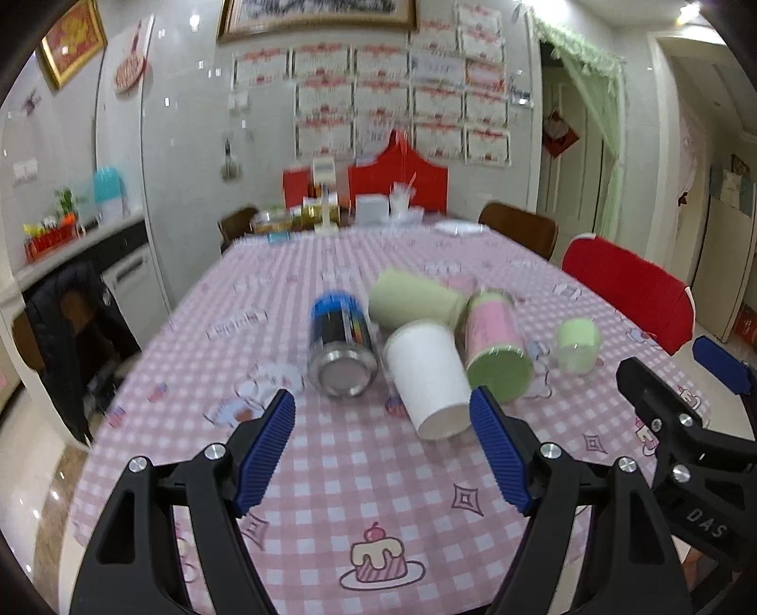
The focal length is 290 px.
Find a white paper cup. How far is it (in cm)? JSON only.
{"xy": [421, 359], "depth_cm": 24.4}
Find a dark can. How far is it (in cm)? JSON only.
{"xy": [343, 366], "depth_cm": 25.5}
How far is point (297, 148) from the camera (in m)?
1.129
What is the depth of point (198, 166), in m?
1.051
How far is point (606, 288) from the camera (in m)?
0.620
